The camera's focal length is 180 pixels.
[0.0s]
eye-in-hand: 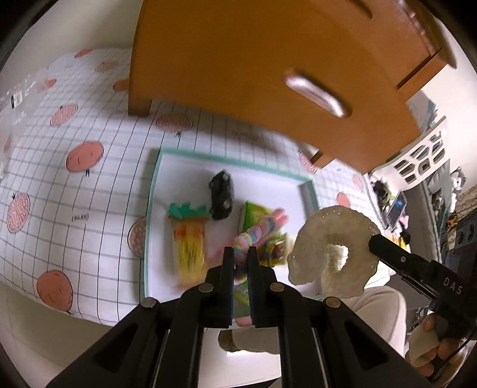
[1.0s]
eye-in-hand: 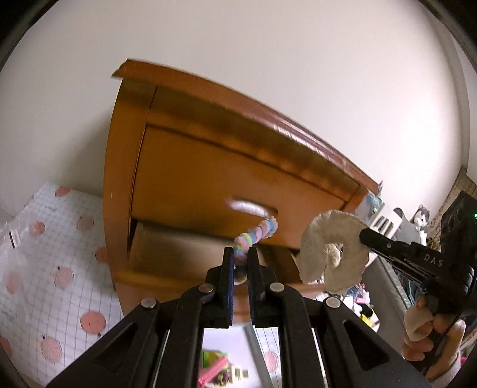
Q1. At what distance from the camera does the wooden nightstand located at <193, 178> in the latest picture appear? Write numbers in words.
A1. two hundred fifty-five millimetres

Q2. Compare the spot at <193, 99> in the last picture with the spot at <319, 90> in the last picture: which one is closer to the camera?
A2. the spot at <193, 99> in the last picture

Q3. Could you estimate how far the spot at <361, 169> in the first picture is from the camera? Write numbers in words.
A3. three hundred three millimetres

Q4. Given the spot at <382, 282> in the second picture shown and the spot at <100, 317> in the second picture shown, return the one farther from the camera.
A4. the spot at <382, 282> in the second picture shown

